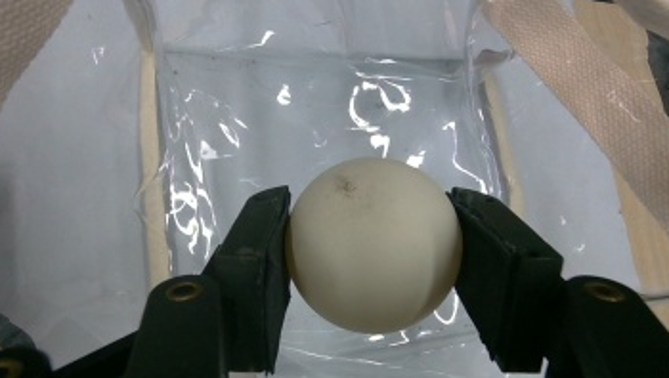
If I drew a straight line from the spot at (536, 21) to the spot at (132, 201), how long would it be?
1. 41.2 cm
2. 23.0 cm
2

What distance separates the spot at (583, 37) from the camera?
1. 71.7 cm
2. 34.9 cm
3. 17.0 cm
3

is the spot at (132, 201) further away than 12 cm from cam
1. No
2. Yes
2

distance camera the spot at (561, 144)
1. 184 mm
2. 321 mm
2

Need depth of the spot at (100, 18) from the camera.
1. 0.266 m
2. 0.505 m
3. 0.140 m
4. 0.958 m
1

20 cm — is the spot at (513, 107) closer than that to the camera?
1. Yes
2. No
2

